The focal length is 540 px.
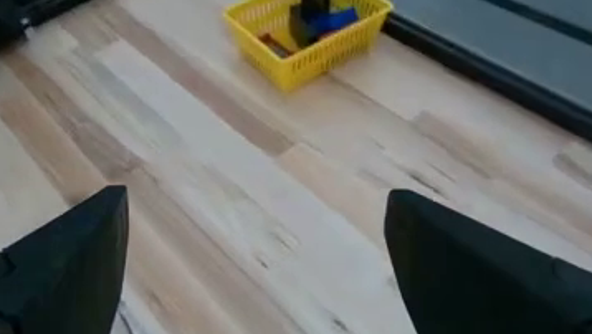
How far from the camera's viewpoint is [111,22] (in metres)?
0.66

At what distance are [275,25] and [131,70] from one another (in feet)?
0.59

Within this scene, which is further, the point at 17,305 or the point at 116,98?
the point at 116,98

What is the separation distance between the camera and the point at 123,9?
67.4 cm

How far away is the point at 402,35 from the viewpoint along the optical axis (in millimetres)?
636

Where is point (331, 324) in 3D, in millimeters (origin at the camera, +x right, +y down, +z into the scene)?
(24, 118, 425)

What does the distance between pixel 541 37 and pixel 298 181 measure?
205.5 centimetres

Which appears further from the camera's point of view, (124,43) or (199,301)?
(124,43)

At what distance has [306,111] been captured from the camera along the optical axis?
0.56m

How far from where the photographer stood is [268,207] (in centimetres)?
48.8

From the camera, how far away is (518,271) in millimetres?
77

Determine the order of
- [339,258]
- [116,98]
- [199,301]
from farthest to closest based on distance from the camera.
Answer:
[116,98] → [339,258] → [199,301]

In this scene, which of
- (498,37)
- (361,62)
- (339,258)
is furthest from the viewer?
(498,37)

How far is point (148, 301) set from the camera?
426mm

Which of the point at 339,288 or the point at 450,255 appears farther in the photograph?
the point at 339,288

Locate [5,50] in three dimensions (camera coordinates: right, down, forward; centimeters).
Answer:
(-36.6, -14.6, 61.8)

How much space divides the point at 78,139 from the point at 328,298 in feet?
0.97

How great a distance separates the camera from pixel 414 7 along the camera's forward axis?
2358mm

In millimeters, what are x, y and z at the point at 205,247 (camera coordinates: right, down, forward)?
(-78, 68, 460)

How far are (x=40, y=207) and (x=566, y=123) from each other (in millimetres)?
508

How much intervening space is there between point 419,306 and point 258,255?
36.6 centimetres

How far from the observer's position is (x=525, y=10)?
2.35 metres

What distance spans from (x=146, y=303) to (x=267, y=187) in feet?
0.49
